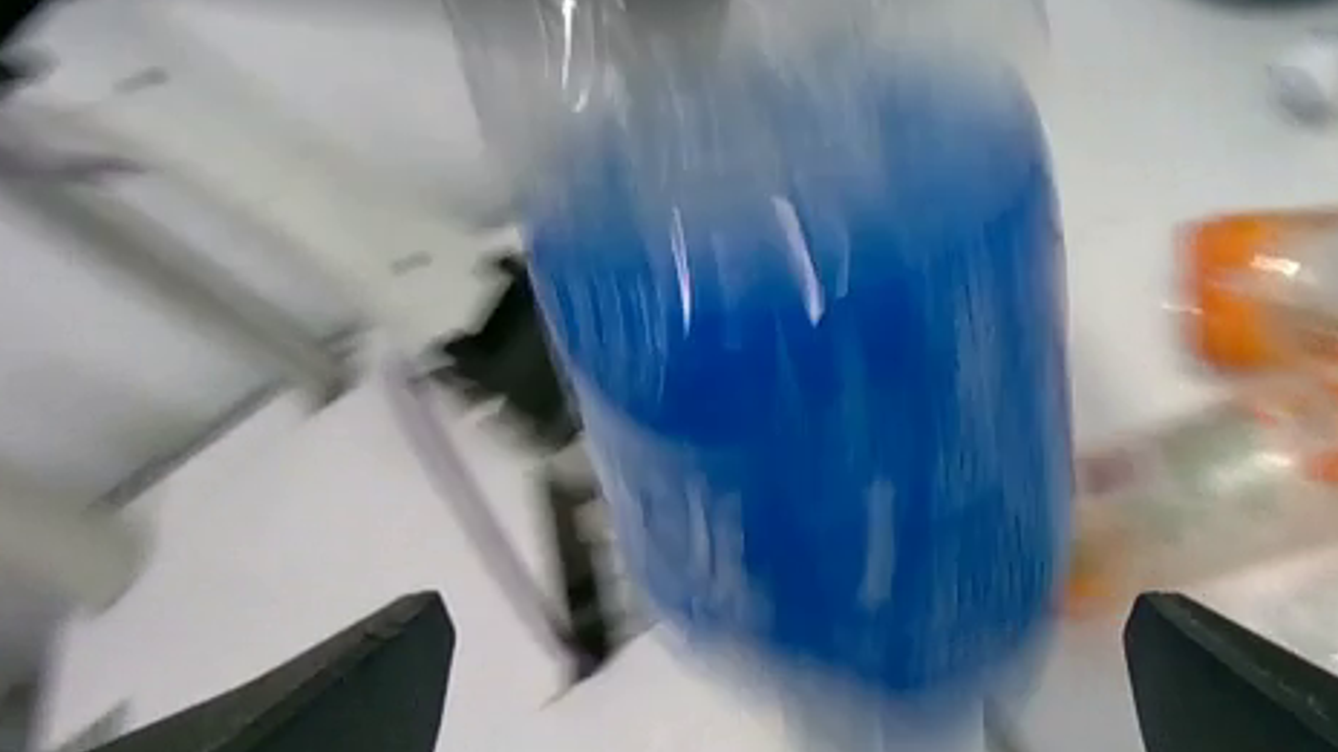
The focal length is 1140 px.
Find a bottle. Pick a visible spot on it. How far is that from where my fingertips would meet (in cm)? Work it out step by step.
Where the fingertips would meet: pixel (786, 620), depth ~ 14.9 cm
Bottle: pixel (1336, 448), depth ~ 39.6 cm
Forward = object depth - fingertip depth = 39.6 - 14.9 = 24.7 cm
Right of the fingertips ~ 19.0 cm
Down from the fingertips ~ -2.1 cm
Total distance = sqrt(forward**2 + right**2 + down**2) = sqrt(24.7**2 + 19.0**2 + (-2.1)**2) = 31.2 cm
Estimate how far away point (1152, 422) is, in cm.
50.3
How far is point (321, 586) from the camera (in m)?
0.764
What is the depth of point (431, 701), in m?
0.143
